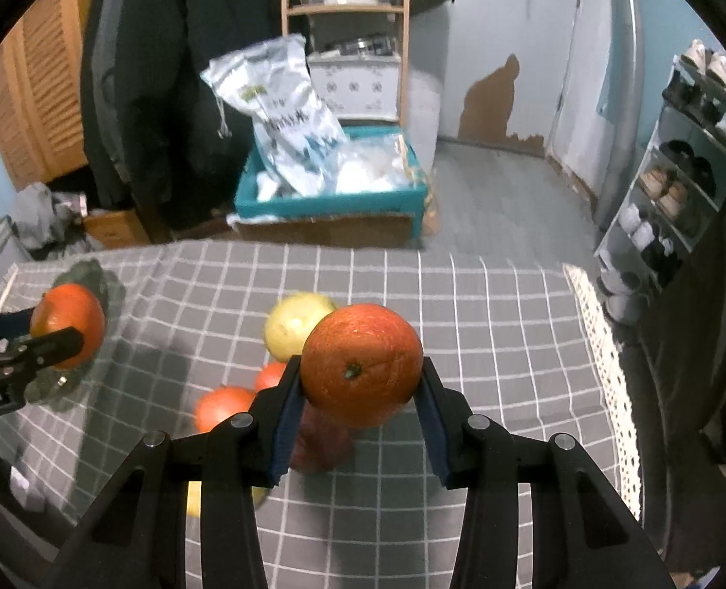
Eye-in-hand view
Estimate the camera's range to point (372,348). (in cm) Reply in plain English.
The z-distance from the camera to point (372,348) is 9 cm.
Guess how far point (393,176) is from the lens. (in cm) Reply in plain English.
From the viewpoint of this photo, point (393,176) is 52 cm away.
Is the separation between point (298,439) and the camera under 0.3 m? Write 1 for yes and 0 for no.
1
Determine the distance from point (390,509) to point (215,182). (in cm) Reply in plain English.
The actual distance between point (390,509) and point (215,182) is close to 75 cm.
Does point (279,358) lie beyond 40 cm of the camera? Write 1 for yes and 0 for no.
0
